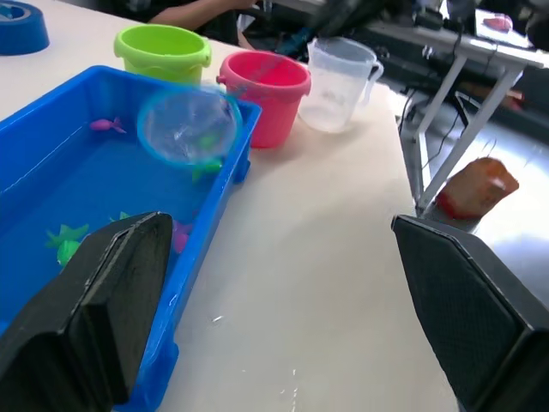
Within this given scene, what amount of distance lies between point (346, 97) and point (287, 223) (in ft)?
0.706

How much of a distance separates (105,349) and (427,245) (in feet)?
0.235

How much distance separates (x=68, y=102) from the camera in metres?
0.310

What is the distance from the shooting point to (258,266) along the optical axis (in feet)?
0.950

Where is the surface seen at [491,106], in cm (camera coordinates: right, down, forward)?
(65.8, -30.2, 100.5)

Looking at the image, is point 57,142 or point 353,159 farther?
point 353,159

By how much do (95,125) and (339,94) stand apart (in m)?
0.297

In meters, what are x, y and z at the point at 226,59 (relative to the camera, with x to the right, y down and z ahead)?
(-0.053, -0.166, 0.382)

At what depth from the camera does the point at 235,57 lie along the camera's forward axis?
0.401m

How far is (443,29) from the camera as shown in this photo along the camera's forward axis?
3.077ft

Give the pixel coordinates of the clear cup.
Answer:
[340, 73]

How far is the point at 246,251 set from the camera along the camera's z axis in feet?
0.978

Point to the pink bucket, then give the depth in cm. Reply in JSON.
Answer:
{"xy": [267, 89], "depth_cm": 35.1}

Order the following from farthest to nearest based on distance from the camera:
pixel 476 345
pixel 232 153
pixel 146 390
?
pixel 232 153 > pixel 146 390 > pixel 476 345

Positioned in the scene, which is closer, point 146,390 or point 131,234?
point 131,234

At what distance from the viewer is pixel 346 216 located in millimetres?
368

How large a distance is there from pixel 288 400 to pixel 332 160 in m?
0.306

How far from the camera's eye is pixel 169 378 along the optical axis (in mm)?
201

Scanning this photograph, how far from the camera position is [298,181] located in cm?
39.8
